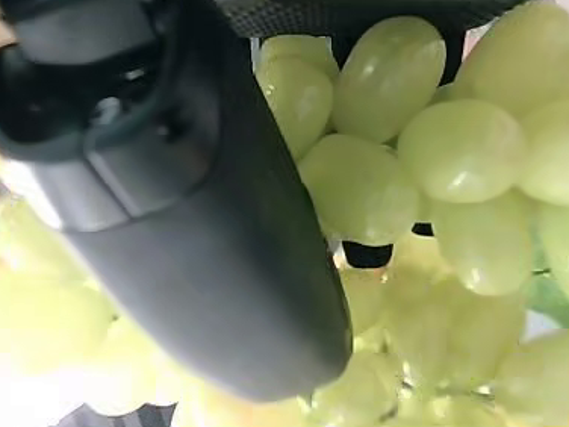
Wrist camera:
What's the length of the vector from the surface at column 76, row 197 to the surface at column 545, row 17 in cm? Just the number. 9.6
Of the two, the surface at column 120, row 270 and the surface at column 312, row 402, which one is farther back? surface at column 312, row 402
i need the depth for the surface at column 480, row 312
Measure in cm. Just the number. 10.3
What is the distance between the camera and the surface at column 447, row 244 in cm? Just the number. 9.4
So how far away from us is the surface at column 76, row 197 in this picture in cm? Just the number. 5.7
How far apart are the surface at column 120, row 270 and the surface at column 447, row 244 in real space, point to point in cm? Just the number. 6.3
